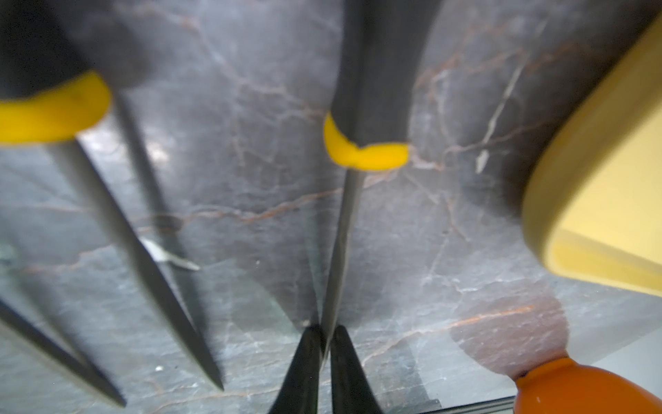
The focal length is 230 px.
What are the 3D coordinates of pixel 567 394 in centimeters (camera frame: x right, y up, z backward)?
(19.7, -14.2, -18.7)

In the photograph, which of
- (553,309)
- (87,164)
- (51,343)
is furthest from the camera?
(553,309)

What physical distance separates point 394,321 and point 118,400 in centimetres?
11.8

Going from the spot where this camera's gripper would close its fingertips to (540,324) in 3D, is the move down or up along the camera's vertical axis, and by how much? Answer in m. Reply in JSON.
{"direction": "down", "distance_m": 0.019}

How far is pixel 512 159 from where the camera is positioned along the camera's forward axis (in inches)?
2.47

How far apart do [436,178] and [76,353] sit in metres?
0.12

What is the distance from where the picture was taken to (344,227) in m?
0.06

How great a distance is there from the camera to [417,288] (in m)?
0.09

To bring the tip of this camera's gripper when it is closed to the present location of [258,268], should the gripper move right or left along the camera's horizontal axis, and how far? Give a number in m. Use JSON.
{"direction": "left", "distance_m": 0.020}

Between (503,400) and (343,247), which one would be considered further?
(503,400)

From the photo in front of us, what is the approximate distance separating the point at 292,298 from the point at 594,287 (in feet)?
0.55

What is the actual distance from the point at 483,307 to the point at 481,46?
0.372 feet

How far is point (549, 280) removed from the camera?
0.11 meters

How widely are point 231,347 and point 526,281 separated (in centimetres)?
13.2

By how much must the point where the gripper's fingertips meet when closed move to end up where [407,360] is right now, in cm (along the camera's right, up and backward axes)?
(4.8, -3.3, -3.9)

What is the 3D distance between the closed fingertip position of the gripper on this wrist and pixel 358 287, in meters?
0.03

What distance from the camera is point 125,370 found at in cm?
8.4

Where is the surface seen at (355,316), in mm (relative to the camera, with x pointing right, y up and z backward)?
(13, -42, -95)

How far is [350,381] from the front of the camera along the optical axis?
0.212ft

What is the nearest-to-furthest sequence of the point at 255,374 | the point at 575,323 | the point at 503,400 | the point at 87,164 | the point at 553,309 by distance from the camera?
the point at 87,164
the point at 255,374
the point at 553,309
the point at 575,323
the point at 503,400

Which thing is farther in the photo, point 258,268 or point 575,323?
point 575,323

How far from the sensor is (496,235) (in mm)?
82

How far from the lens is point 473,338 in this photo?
136 millimetres

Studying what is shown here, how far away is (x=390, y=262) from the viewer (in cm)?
7.8

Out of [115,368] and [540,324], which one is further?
[540,324]

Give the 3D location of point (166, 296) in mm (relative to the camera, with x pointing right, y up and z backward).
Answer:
(-44, -23, -64)

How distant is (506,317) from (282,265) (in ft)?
0.44
